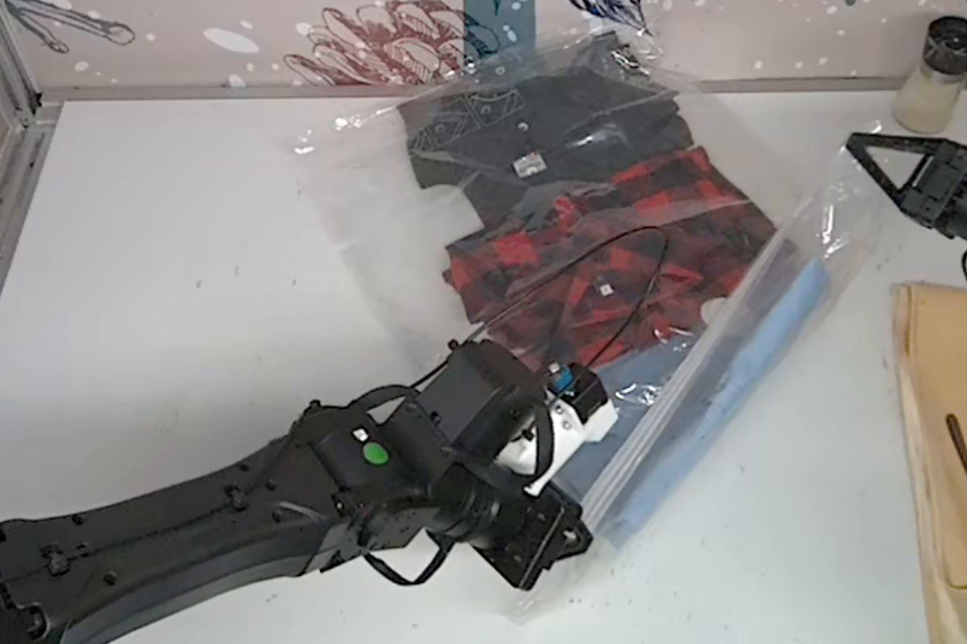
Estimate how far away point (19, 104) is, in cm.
125.9
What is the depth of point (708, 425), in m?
0.832
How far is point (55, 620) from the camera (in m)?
0.440
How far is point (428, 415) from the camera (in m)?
0.637
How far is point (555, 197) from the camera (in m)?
1.110
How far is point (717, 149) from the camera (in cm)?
114.9
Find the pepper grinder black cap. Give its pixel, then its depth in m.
(950, 46), 1.123 m
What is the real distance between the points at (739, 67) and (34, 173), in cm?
84.8
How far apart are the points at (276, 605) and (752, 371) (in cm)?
44.3
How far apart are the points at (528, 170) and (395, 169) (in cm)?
15.1
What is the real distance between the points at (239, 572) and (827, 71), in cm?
99.6
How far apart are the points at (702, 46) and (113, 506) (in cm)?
92.5
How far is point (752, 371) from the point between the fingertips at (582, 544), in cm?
20.4
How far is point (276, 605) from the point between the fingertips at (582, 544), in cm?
27.2
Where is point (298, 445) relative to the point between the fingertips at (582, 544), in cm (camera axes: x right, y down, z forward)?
-18.4, -12.9, -20.3
